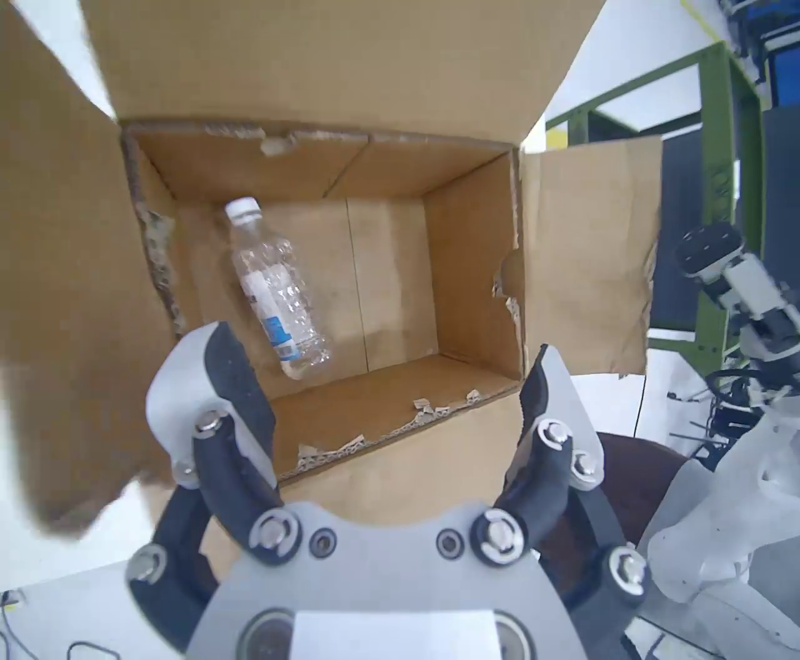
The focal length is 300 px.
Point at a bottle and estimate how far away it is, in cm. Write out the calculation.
Location: (273, 287)
Edges: (247, 296), (299, 277)
Size in the image = sqrt((299 - 247)^2 + (296 - 277)^2) = 55 px
Actual size ≈ 5.5 cm
Depth = focal length * actual size / size in the image = 300 * 5.5 / 55 = 30.0 cm
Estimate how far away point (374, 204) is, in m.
0.381
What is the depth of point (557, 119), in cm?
84.3
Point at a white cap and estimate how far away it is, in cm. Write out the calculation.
Location: (242, 209)
Edges: (227, 216), (258, 204)
Size in the image = sqrt((258 - 227)^2 + (216 - 204)^2) = 33 px
Actual size ≈ 3.1 cm
Depth = focal length * actual size / size in the image = 300 * 3.1 / 33 = 28.2 cm
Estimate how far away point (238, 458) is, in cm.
7.6
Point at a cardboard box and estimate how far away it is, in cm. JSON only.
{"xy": [409, 207], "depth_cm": 40.4}
